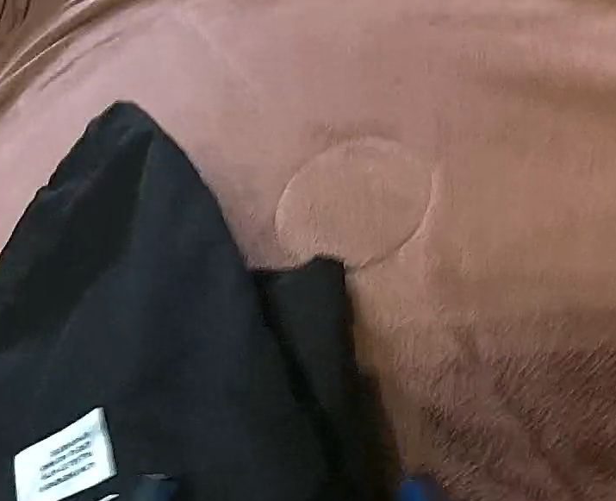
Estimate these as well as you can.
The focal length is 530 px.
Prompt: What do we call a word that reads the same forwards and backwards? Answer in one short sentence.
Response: It is called a palindrome.

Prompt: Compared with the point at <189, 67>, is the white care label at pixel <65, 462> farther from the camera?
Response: no

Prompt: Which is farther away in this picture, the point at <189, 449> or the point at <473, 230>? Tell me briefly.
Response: It's the point at <473, 230>.

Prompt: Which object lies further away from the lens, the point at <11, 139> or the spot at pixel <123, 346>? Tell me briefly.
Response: I think the point at <11, 139>.

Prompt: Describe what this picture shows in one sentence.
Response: A piece of black cloth with a white printed label lies on a soft, brownish-pink fabric surface that has a rounded mark pressed into it.

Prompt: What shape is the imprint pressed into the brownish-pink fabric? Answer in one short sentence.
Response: The imprint is a rounded, oval ring.

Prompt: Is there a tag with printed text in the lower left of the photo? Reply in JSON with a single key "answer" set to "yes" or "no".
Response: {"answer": "yes"}

